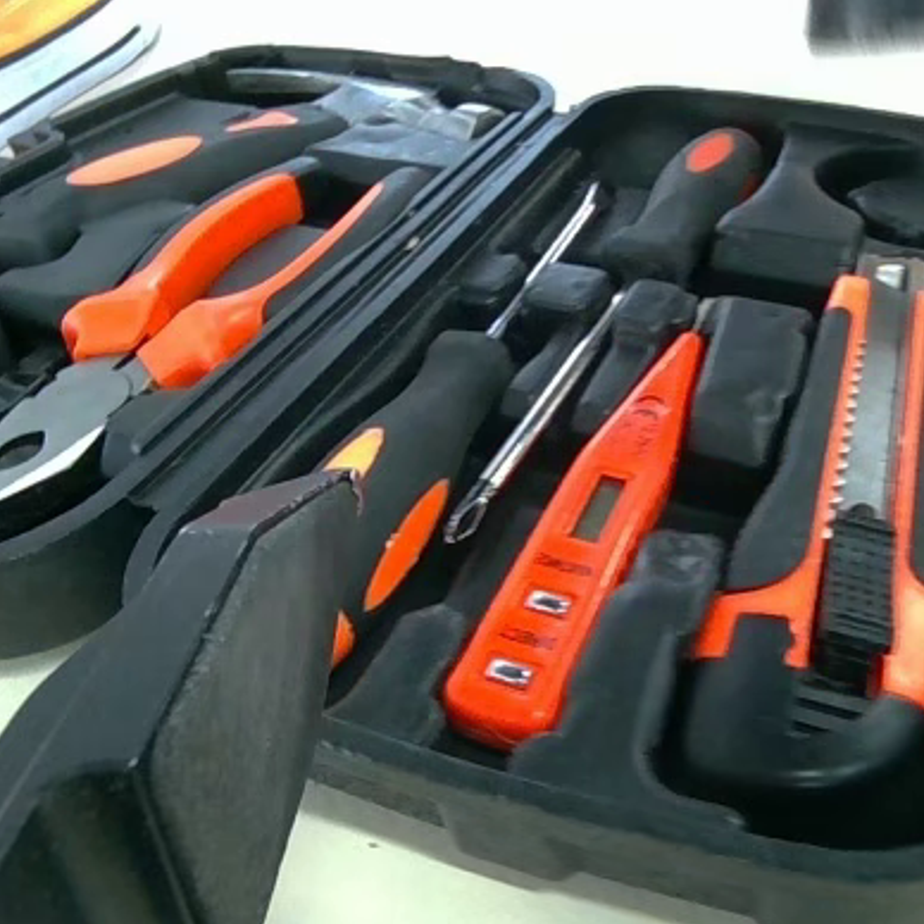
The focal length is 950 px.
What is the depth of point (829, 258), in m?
0.231
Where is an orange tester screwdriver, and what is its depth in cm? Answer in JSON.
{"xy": [575, 548], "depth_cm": 15.7}
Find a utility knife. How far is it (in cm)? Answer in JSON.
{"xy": [863, 525], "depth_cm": 15.9}
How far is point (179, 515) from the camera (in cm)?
15.3
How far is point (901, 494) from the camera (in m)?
0.167
